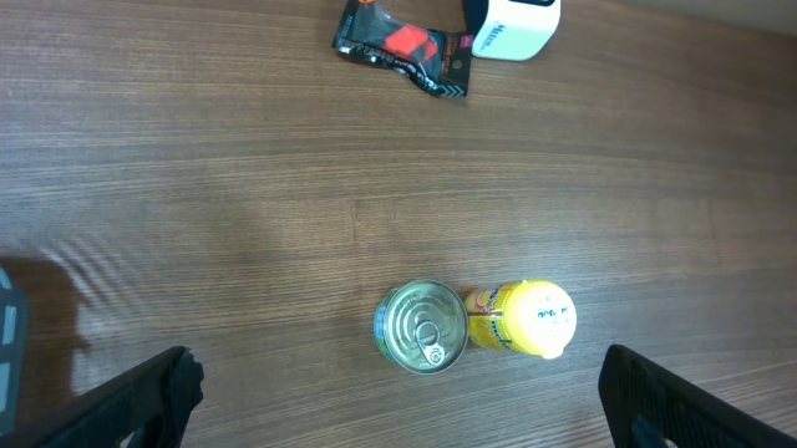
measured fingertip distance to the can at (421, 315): 9 inches
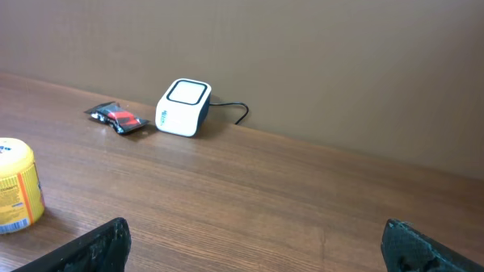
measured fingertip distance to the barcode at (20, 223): 13 inches
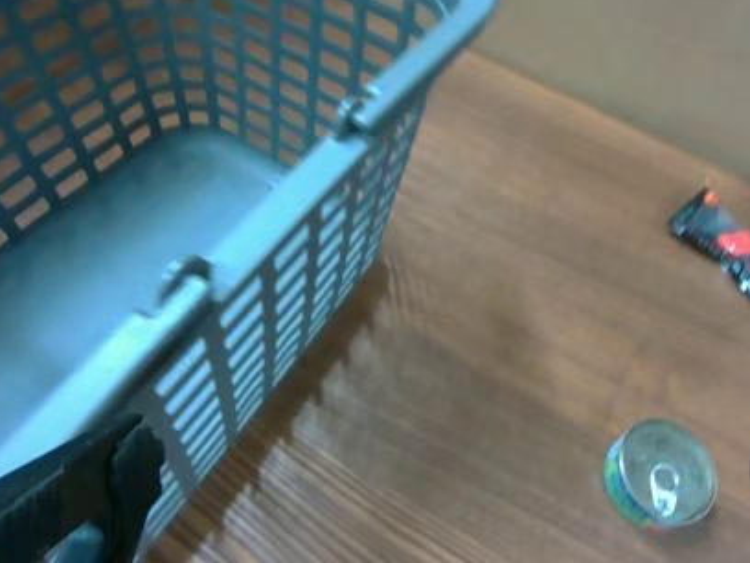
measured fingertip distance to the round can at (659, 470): 16 inches
